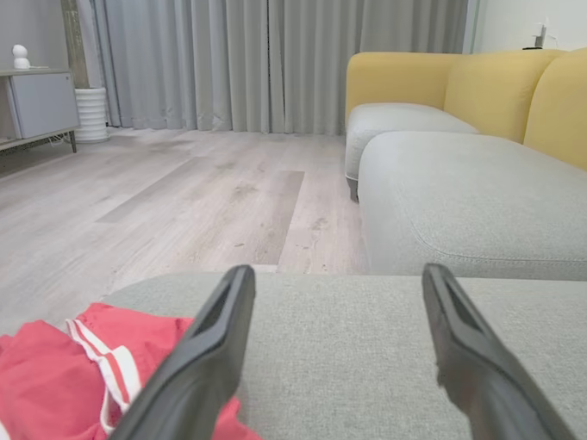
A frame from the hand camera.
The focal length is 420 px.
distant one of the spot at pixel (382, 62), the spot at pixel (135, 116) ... spot at pixel (135, 116)
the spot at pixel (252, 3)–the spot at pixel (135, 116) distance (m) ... 1.37
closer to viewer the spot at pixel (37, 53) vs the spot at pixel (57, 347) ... spot at pixel (57, 347)
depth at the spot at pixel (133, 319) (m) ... 0.32
